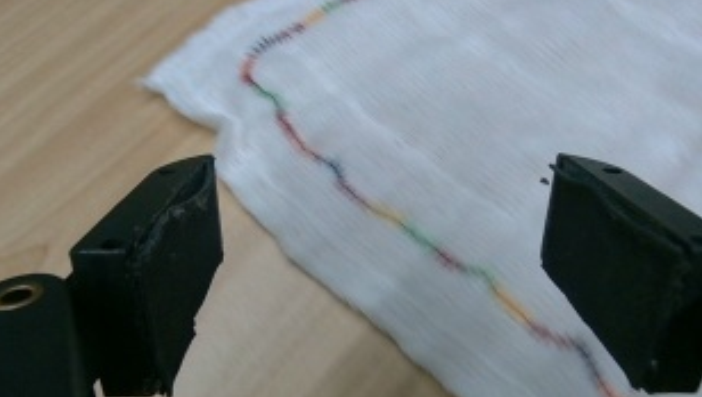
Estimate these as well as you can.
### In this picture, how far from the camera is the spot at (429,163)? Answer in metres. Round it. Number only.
0.17

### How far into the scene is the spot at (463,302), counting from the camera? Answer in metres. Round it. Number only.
0.14

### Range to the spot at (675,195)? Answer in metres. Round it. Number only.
0.15

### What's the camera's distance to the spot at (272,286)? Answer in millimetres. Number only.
153

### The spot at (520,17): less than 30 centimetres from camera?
Yes.

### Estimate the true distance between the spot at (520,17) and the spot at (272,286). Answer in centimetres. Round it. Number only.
14

